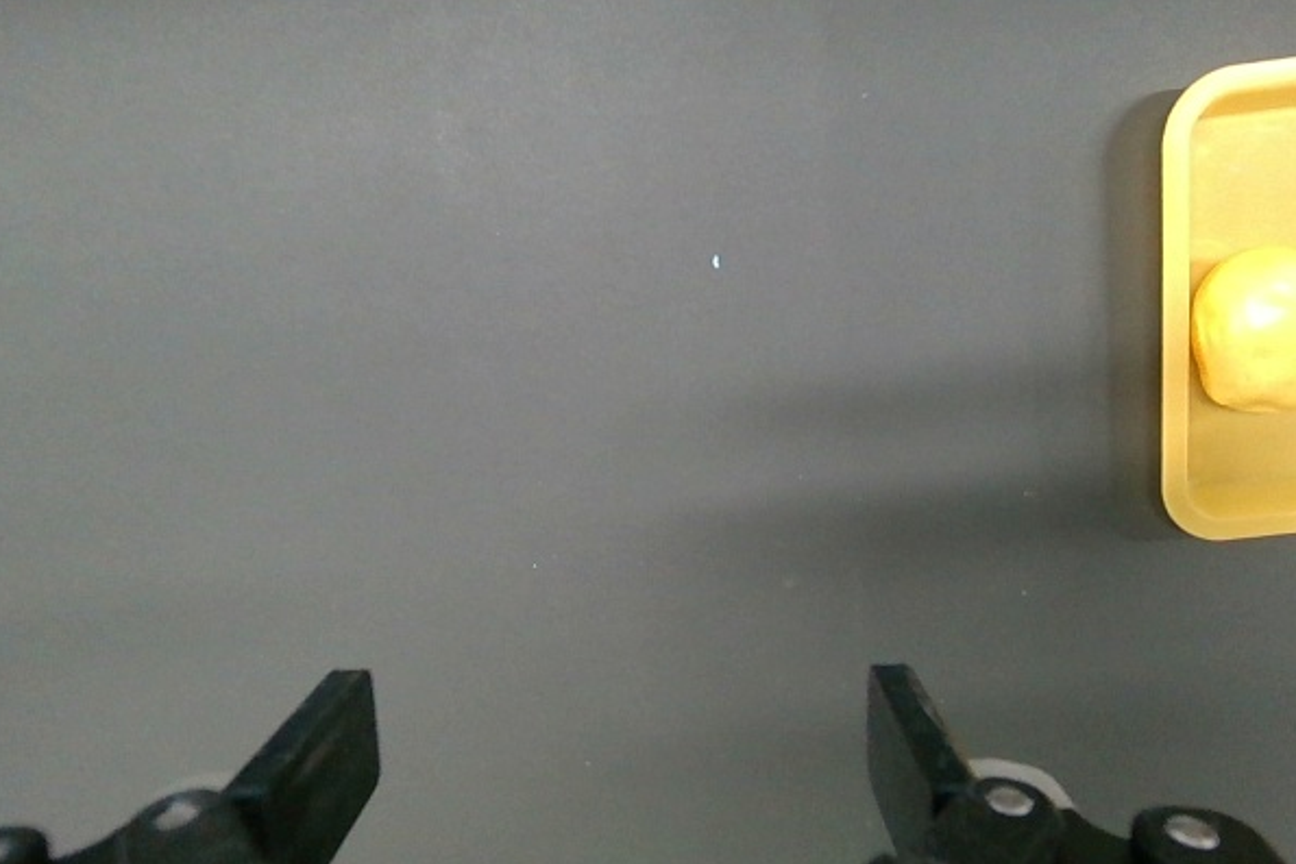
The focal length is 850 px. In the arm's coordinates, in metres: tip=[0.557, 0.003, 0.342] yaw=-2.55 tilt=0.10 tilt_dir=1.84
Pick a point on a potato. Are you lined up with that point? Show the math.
Potato: pixel (1262, 327)
Spot straight below the gripper: (679, 400)
Gap right in the image: about 0.308 m
Gap up in the image: about 0.044 m
Image right, in the arm's axes = (cos(yaw), sin(yaw)) = (cos(-2.55), sin(-2.55)) = (-0.830, -0.558)
Image up, in the arm's axes = (-sin(yaw), cos(yaw)) = (0.558, -0.830)
Move = gap right * image right + gap up * image up = 0.308 * (-0.830, -0.558) + 0.044 * (0.558, -0.830) = (-0.231, -0.208) m
Target = tip + move = (0.557, 0.003) + (-0.231, -0.208) = (0.326, -0.205) m
Length of the move = sqrt((-0.231)^2 + (-0.208)^2) = 0.311 m
Lined up (within 0.02 m)? 0.311 >= 0.02, so no
